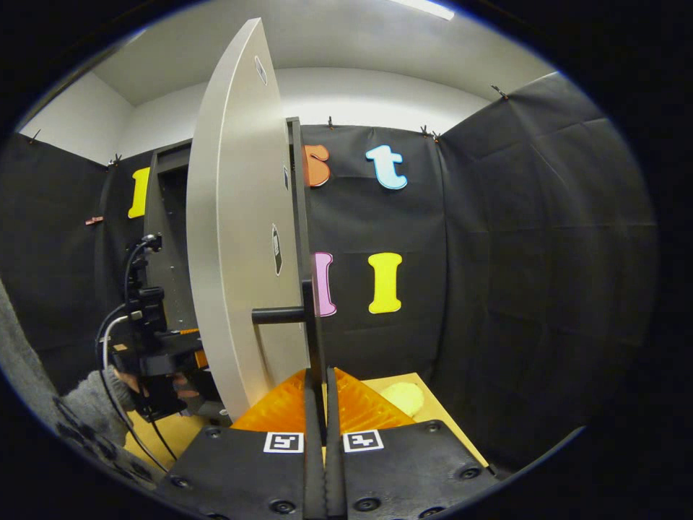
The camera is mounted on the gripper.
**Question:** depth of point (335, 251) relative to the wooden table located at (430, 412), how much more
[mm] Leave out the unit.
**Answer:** 400

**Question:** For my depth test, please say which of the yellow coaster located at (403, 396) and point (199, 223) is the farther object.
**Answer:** yellow coaster located at (403, 396)

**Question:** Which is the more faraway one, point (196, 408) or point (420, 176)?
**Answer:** point (420, 176)

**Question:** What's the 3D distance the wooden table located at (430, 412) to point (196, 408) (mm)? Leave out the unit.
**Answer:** 632

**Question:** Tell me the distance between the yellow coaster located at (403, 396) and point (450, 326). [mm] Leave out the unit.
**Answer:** 565

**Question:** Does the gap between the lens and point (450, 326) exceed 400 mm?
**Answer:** yep

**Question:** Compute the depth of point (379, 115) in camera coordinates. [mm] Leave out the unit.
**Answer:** 988

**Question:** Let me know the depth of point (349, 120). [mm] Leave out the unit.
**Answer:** 954

